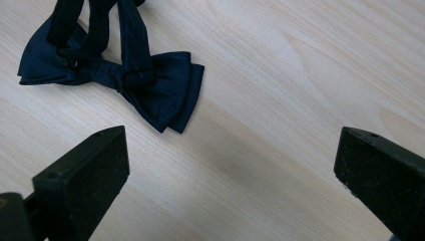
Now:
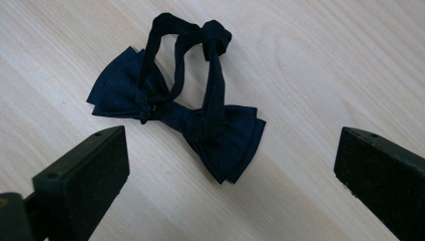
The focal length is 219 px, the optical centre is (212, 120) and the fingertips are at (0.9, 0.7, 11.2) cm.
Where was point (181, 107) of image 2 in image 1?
[110, 63]
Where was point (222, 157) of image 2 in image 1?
[160, 107]
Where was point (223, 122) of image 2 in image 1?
[148, 66]
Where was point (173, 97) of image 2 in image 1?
[99, 53]
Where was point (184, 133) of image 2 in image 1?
[118, 88]
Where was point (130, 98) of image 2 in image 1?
[57, 62]
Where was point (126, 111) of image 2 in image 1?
[54, 76]
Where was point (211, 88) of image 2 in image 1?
[125, 32]
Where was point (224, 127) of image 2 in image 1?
[151, 72]
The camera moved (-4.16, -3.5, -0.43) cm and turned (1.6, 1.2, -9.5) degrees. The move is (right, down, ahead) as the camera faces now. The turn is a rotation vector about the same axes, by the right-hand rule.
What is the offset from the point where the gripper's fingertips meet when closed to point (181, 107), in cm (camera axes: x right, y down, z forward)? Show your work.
Same point in image 1: (110, 63)
Lens distortion: small
Without the rotation = (110, 63) rotated by (-1.6, -1.2, 9.5) degrees = (116, 53)
Shift in x = 116 - 181 = -65 px
Pixels from centre = 116 - 212 = -96 px
Depth = (focal length * move right - pixels from centre * move ahead) / shift = (219 * (-4.16) - (-96) * (-0.43)) / (-65) = (-911.04 - 41.28) / (-65) = -952.32 / (-65) = 14.7 cm
Right of the camera = (x - centre x) * depth / focal length = (181 - 212) * 14.7 / 219 = -2.1 cm
Down from the camera = (y - centre y) * depth / focal length = (107 - 120) * 14.7 / 219 = -0.9 cm
From the fingertips = (right, down, depth) - fingertips = (-2.1, -0.9, 14.7) - (0.9, 0.7, 11.2) = (-3.0, -1.6, 3.5) cm
Would closing now pinch that exact spot? no
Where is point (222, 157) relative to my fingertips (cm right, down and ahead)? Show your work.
Same point in image 1: (160, 107)
Lens distortion: small
Without the rotation = (160, 107) rotated by (-1.6, -1.2, 9.5) degrees = (158, 104)
Shift in x = 158 - 222 = -64 px
Pixels from centre = 158 - 212 = -54 px
Depth = (focal length * move right - pixels from centre * move ahead) / shift = (219 * (-4.16) - (-54) * (-0.43)) / (-64) = (-911.04 - 23.22) / (-64) = -934.26 / (-64) = 14.6 cm
Right of the camera = (x - centre x) * depth / focal length = (222 - 212) * 14.6 / 219 = 0.7 cm
Down from the camera = (y - centre y) * depth / focal length = (157 - 120) * 14.6 / 219 = 2.5 cm
From the fingertips = (right, down, depth) - fingertips = (0.7, 2.5, 14.6) - (0.9, 0.7, 11.2) = (-0.2, 1.8, 3.4) cm
Would closing now pinch that exact spot? no
